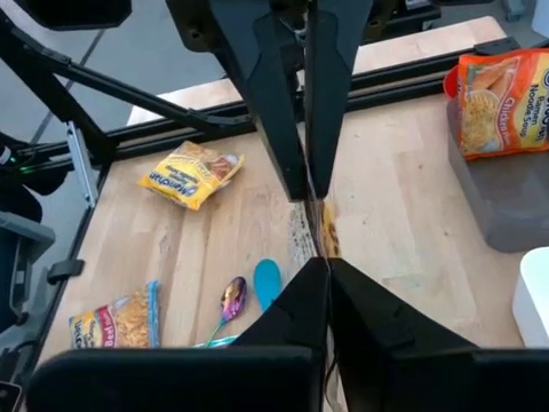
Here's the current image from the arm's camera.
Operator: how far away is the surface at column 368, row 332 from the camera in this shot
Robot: 0.065 m.
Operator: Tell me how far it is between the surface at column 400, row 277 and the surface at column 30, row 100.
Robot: 3.040 m.
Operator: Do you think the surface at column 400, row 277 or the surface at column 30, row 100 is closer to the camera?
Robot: The surface at column 400, row 277.
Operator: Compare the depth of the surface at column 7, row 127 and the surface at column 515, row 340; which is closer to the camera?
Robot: The surface at column 515, row 340.
